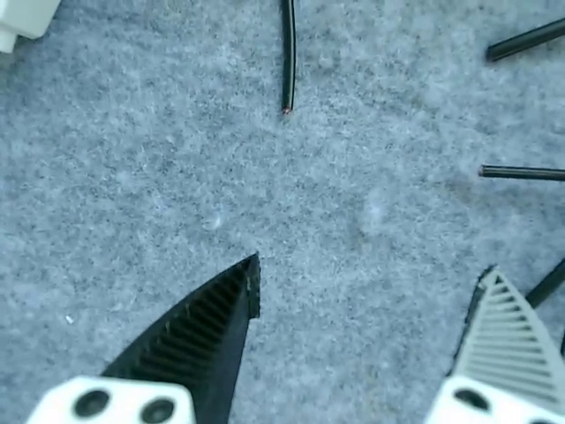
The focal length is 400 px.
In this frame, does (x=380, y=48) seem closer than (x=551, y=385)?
No

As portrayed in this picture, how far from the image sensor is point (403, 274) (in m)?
0.14

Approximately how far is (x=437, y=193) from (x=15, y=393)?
0.17 metres

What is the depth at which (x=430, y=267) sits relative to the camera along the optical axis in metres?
0.14

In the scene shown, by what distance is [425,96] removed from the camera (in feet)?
0.45

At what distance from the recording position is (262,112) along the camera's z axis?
13.8cm

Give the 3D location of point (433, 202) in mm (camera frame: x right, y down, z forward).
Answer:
(52, -3, 138)

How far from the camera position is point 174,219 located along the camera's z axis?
140mm

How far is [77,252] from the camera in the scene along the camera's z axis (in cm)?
14.1

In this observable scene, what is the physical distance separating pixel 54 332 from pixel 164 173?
2.70 inches

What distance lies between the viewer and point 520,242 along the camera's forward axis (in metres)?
0.14

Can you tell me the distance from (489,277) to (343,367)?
0.06m

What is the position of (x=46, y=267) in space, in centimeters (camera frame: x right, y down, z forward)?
(-8.3, 1.9, 14.1)

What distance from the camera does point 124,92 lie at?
0.14 meters

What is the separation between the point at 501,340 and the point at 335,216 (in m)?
0.06

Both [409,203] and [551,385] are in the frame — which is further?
[409,203]

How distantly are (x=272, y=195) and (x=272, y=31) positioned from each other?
56 mm

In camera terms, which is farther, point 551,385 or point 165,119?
point 165,119

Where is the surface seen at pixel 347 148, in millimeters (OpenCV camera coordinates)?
(22, -22, 138)

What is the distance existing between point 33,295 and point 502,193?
167mm

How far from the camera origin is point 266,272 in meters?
0.14
